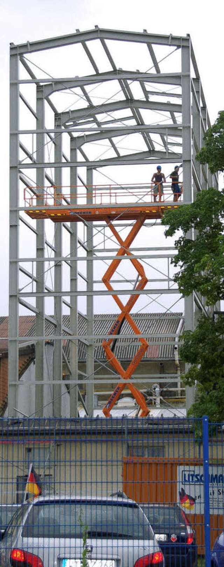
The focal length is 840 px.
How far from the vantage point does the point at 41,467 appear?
37.9ft

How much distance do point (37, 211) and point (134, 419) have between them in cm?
2028

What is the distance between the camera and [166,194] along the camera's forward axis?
31.4 metres

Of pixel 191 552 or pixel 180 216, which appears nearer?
pixel 191 552

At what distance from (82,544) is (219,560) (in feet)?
7.87

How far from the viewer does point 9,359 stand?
1158 inches

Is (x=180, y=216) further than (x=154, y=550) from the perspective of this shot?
Yes

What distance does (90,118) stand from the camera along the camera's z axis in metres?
37.0

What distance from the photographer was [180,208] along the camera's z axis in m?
20.6

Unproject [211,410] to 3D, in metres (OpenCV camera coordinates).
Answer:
(2.22, 2.82, 18.66)

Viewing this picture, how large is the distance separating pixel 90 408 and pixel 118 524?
2710 cm

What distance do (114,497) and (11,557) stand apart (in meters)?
1.66

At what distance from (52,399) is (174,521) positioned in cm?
2483

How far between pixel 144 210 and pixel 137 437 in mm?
20619

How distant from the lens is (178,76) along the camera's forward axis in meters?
30.5

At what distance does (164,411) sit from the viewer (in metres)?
40.3

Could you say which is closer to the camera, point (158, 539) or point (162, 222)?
point (158, 539)

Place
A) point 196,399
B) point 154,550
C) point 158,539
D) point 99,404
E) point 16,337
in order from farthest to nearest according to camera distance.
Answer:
point 99,404 → point 16,337 → point 196,399 → point 158,539 → point 154,550

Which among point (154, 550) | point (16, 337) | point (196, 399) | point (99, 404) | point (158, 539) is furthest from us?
point (99, 404)

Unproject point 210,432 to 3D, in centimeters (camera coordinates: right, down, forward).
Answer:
(165, 249, 1404)

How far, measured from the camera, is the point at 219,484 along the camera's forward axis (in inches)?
459

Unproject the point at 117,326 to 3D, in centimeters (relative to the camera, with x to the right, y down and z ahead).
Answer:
(24, 177, 3447)

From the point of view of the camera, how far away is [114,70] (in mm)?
33156
